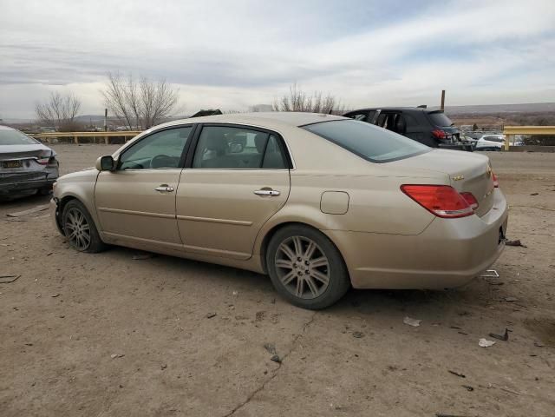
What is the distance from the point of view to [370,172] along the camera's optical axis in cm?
332

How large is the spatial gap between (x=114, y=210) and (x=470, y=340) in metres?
3.58

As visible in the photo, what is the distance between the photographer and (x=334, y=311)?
367 centimetres

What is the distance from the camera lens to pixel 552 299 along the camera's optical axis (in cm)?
377

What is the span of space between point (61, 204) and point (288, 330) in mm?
3575

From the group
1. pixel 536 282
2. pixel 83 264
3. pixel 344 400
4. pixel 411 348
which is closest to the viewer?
pixel 344 400

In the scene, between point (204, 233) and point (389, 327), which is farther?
point (204, 233)

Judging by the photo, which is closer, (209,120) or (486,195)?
(486,195)

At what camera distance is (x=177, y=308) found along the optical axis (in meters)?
3.87

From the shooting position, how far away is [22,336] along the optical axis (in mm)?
3453

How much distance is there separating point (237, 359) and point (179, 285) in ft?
4.98

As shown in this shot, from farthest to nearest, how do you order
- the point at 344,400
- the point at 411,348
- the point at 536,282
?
the point at 536,282
the point at 411,348
the point at 344,400

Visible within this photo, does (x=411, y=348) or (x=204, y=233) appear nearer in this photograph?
(x=411, y=348)

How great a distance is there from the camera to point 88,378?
2.87 meters

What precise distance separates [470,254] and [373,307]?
0.97m

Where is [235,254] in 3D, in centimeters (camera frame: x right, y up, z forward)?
(-37, -40, 404)

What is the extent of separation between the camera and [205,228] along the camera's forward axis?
412 centimetres

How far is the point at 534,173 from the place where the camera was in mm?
11461

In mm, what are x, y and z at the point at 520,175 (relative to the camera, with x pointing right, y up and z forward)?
(5746, 768, 10930)

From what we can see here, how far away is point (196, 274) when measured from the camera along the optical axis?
15.3 ft

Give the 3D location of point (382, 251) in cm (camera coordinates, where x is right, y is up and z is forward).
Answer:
(74, -30, 324)

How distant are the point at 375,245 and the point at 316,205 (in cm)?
53

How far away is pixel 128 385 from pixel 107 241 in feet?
8.74
